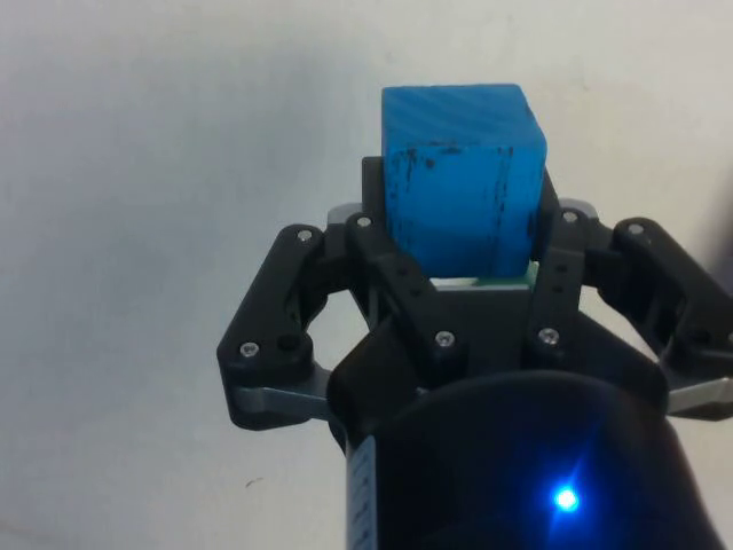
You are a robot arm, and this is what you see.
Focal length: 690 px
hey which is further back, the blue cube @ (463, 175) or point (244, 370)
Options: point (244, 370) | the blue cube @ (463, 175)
the blue cube @ (463, 175)

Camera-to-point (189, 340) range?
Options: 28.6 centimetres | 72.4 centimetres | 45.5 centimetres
45.5 centimetres

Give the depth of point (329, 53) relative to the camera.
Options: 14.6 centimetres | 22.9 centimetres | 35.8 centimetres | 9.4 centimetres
35.8 centimetres

